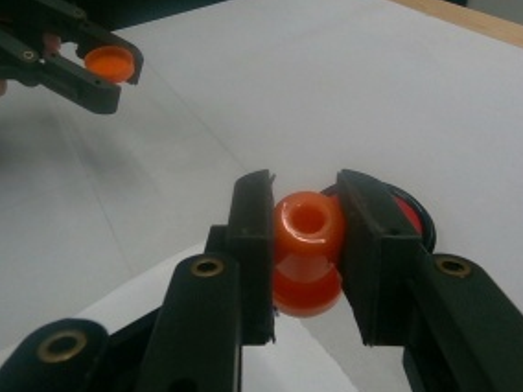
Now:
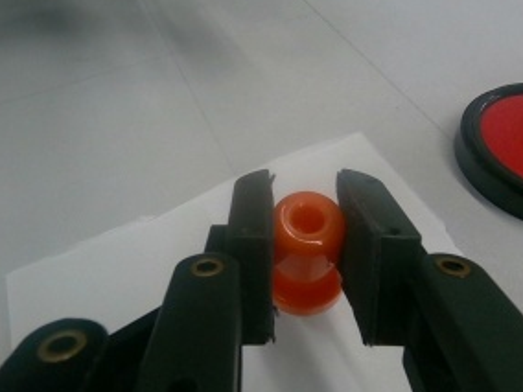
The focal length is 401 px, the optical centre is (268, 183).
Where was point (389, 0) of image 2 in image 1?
[265, 114]
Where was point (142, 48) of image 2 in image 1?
[63, 174]
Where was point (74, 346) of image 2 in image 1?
on the gripper
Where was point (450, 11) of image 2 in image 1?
[310, 120]
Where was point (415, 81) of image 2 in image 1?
[278, 182]
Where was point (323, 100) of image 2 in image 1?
[206, 205]
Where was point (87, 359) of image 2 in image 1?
on the gripper
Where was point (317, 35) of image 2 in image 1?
[206, 150]
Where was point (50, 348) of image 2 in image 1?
on the gripper
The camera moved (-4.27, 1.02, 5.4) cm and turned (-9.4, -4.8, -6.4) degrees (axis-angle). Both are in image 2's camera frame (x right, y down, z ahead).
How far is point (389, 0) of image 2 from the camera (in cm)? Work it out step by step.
In image 1: (265, 114)
Lens distortion: small
Without the rotation = (265, 114) rotated by (9.4, 4.8, 6.4) degrees = (311, 45)
Shift in x = 311 − 389 = -78 px
Pixels from centre = 311 − 268 = 43 px
Depth = (focal length × move right − pixels from centre × move ahead) / shift = (401 × (-4.27) − 43 × 5.4) / (-78) = (-1712.27 − 232.2) / (-78) = -1944.47 / (-78) = 24.9 cm
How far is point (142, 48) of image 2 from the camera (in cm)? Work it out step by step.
In image 1: (63, 174)
Lens distortion: small
Without the rotation = (63, 174) rotated by (9.4, 4.8, 6.4) degrees = (106, 88)
Shift in y = 88 − 48 = 40 px
Pixels from centre = 88 − 183 = -95 px
Depth = (focal length × move down − pixels from centre × move ahead) / shift = (401 × 1.02 − (-95) × 5.4) / 40 = (409.02 − (-513)) / 40 = 922.02 / 40 = 23.1 cm
